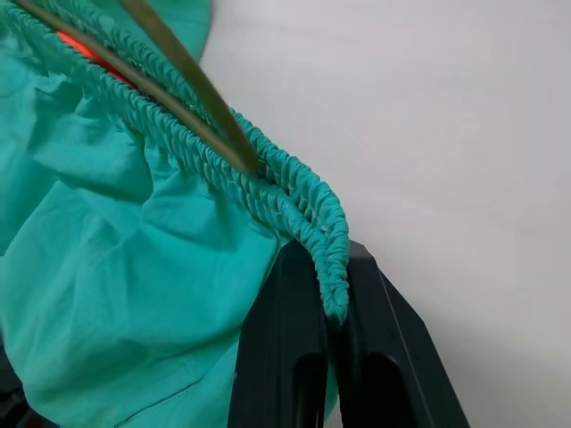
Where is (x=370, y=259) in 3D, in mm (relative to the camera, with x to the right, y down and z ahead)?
(19, 9, 73)

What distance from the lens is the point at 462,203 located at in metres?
0.20

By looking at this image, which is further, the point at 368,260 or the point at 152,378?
the point at 152,378

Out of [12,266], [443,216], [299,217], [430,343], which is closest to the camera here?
[430,343]

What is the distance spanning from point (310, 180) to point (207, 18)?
267 millimetres

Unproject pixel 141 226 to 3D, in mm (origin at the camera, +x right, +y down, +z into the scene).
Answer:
(-47, 4, 119)

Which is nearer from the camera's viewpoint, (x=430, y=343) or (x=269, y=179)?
(x=430, y=343)

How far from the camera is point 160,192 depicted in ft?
0.38

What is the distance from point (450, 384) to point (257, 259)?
5.8 cm

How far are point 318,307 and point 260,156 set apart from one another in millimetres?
42

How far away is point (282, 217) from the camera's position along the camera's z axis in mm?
89

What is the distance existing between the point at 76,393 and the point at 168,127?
3.42 inches

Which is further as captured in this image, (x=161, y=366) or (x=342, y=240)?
(x=161, y=366)

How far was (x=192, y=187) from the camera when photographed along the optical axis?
11.3 cm

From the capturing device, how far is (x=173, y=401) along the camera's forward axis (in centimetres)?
9.6

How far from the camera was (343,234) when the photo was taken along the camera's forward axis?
73mm

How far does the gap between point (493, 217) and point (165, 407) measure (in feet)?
0.61

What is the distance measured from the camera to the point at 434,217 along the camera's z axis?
19.5 centimetres

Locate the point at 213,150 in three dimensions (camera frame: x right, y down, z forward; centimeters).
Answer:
(-1.8, -1.7, 9.3)

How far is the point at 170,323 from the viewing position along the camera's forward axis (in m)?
0.10

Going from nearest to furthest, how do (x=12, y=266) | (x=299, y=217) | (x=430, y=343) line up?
1. (x=430, y=343)
2. (x=299, y=217)
3. (x=12, y=266)

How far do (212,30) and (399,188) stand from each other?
20.3 centimetres

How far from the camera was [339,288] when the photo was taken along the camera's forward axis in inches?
2.59
